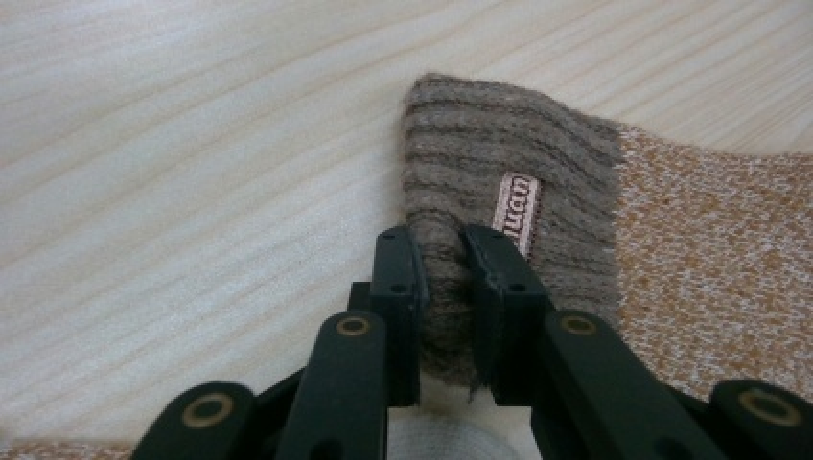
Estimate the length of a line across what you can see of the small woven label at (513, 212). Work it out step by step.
Real size ≈ 1.0 cm
Opposite edges: (496, 209), (534, 217)
Size in the image = √((534 - 496)² + (217 - 209)²) = 39 px
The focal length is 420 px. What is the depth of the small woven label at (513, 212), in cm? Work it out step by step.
Depth = focal length · real size / size in the image = 420 · 1.0 / 39 = 10.8 cm
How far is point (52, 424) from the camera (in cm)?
9.6
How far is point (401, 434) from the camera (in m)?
0.11
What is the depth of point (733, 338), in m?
0.13
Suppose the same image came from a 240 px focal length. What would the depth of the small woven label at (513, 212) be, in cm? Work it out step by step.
Depth = focal length · real size / size in the image = 240 · 1.0 / 39 = 6.2 cm
